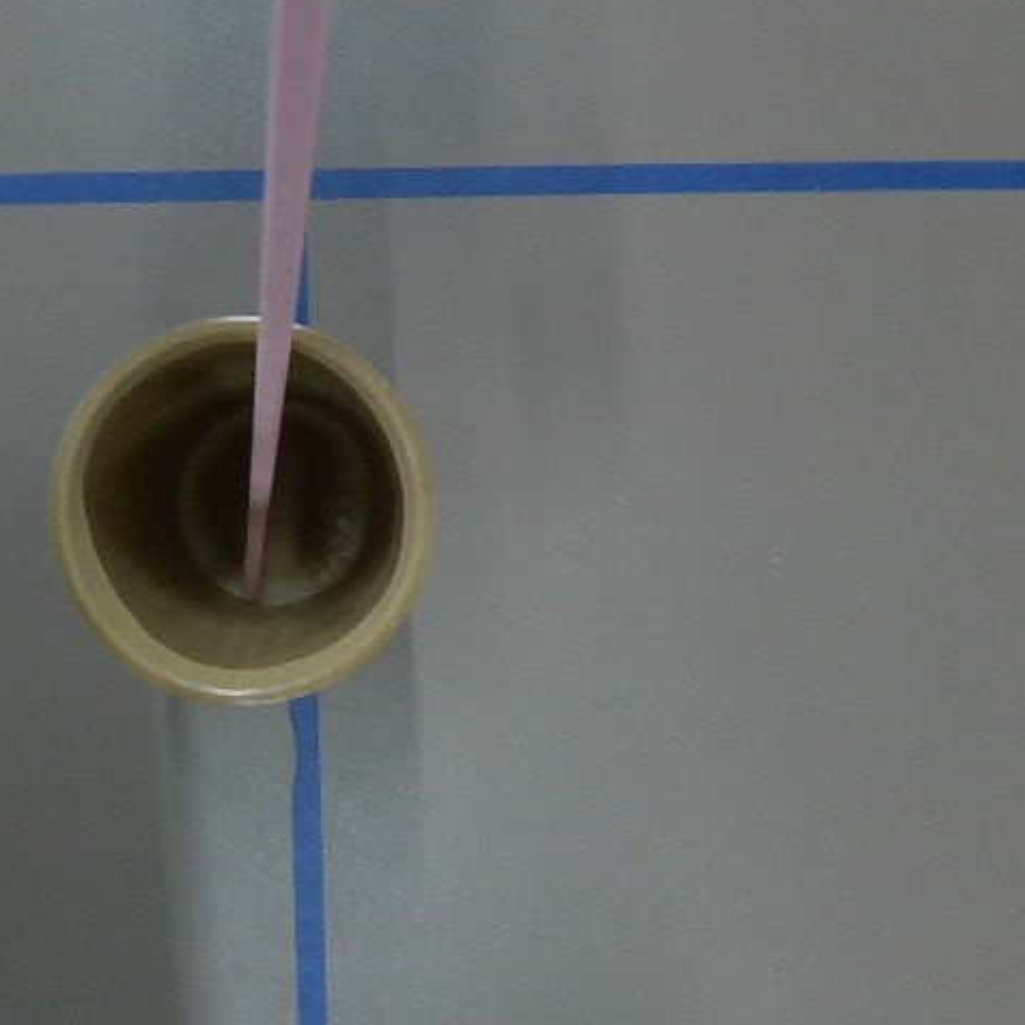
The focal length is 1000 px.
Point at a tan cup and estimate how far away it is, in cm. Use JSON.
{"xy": [115, 576], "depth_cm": 22.5}
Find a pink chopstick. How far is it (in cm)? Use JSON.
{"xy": [272, 360], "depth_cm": 20.5}
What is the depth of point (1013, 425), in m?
0.349
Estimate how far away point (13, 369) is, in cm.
33.4
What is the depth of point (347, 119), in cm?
33.6
